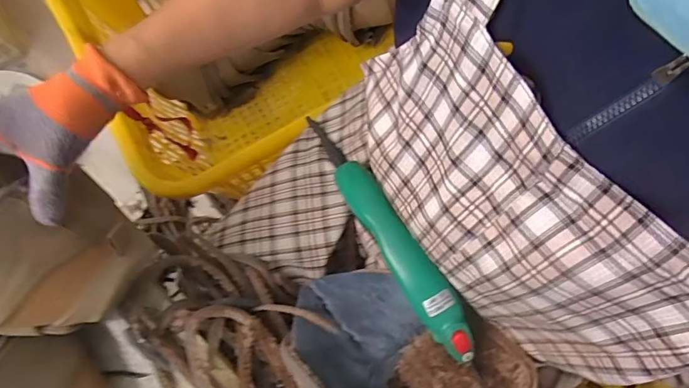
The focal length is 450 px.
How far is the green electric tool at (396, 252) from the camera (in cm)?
45.1
